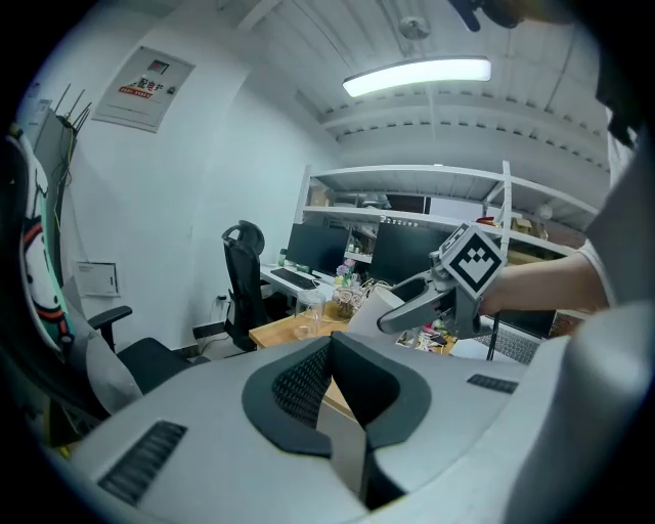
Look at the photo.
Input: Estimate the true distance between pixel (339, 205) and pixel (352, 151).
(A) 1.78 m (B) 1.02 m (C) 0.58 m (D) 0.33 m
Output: (B)
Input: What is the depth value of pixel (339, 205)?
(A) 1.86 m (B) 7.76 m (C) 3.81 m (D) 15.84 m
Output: (A)
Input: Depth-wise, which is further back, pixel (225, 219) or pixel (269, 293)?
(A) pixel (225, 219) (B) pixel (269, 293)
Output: (B)
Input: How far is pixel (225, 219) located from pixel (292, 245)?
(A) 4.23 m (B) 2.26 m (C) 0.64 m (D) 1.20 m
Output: (C)
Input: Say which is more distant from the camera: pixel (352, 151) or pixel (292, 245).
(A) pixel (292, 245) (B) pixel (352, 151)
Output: (B)
